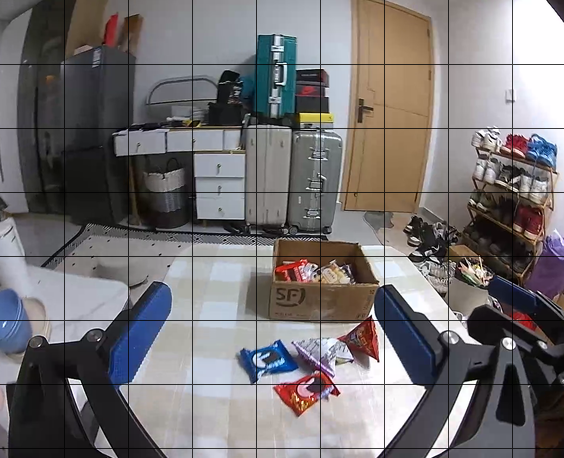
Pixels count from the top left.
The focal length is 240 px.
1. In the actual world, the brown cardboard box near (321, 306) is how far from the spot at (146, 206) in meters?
1.8 m
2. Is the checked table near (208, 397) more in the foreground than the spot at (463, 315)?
yes
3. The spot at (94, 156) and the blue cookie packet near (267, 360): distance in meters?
1.9 m
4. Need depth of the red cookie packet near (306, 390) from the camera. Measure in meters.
0.3 m
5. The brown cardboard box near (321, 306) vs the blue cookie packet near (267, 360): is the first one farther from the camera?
yes
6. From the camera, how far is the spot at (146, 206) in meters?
1.8 m
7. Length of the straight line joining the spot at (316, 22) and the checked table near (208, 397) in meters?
2.4 m
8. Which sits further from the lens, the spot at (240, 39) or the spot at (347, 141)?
the spot at (347, 141)
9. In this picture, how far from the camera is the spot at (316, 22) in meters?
1.5 m
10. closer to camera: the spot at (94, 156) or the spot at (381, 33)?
the spot at (94, 156)
